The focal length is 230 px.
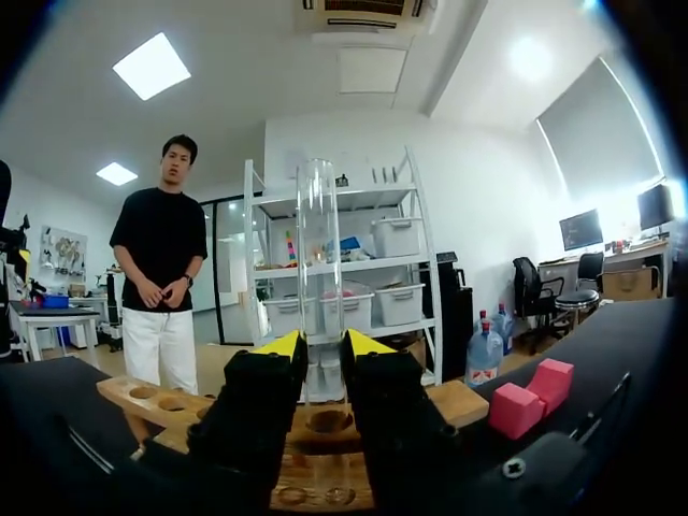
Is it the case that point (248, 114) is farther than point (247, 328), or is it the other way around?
point (247, 328)

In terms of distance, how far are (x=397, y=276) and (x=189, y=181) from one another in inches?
129.28

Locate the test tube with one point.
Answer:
(319, 247)

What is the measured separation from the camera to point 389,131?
6.339ft

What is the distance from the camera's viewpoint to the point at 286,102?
1.81 m

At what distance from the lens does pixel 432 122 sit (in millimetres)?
1920

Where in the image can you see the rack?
[141,401]

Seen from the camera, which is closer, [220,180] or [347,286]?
[347,286]

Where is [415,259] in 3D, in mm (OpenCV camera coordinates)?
(521, 58, 1321)

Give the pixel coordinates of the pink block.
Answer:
(534, 397)

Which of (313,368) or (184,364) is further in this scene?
(184,364)

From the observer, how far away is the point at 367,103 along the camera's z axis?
1.89 meters

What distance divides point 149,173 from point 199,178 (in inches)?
33.63

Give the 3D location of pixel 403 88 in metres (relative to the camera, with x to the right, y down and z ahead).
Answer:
(0.688, -1.511, 1.649)

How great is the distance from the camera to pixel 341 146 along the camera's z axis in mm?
1939

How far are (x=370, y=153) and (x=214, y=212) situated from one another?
8.438ft

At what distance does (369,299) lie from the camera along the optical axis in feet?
3.92

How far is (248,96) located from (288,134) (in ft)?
1.87

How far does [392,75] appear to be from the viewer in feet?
4.89

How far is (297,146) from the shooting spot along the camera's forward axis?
1957 mm
